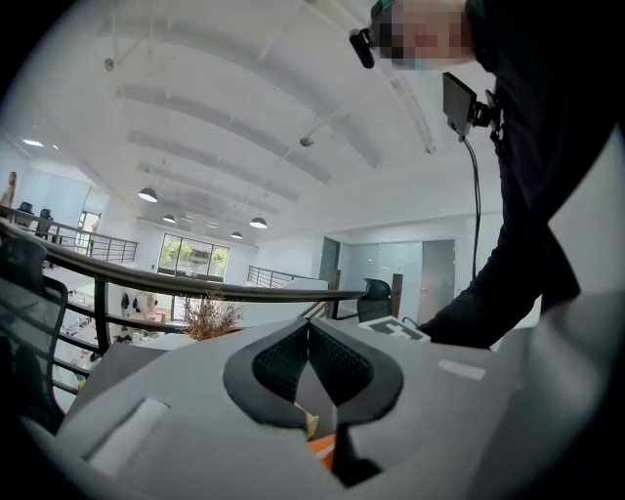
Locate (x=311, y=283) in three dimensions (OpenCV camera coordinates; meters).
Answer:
(-0.020, 0.689, 2.789)

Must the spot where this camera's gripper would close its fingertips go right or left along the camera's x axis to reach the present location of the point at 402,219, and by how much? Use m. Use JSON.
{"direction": "right", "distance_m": 1.577}

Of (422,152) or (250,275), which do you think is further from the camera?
(250,275)

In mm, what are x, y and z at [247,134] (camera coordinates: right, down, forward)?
(-1271, -2247, 2352)

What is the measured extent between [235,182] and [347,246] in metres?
4.109

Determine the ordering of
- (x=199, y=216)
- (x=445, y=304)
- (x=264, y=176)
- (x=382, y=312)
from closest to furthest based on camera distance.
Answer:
(x=382, y=312)
(x=445, y=304)
(x=264, y=176)
(x=199, y=216)

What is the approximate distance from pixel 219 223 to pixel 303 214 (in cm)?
355.3

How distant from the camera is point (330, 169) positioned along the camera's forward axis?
127.16 inches

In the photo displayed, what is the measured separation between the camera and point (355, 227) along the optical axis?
300.4 centimetres

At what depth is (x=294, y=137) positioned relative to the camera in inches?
97.83

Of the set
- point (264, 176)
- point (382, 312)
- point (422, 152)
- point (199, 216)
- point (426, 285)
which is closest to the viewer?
point (382, 312)

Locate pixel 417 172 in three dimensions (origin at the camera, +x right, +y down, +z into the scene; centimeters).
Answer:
(193.4, -139.2, 220.0)

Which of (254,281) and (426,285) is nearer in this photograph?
(426,285)

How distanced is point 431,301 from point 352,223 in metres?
2.671

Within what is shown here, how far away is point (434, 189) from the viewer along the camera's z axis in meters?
1.958

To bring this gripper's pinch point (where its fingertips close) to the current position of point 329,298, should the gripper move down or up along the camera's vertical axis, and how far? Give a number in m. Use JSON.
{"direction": "down", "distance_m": 0.302}

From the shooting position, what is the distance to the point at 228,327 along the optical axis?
416 millimetres

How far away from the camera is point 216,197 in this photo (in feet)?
14.613

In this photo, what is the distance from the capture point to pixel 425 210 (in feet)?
6.730

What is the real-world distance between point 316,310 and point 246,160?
377.2 cm

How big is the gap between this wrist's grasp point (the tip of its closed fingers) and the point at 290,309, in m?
2.505

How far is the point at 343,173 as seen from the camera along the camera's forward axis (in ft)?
10.739

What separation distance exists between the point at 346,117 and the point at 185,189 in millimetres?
5173

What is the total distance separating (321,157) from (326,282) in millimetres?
2728

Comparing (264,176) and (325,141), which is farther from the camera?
(264,176)

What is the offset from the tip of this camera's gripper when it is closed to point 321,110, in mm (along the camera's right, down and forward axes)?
(137, -2107, 1624)

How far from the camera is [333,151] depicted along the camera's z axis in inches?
105.58
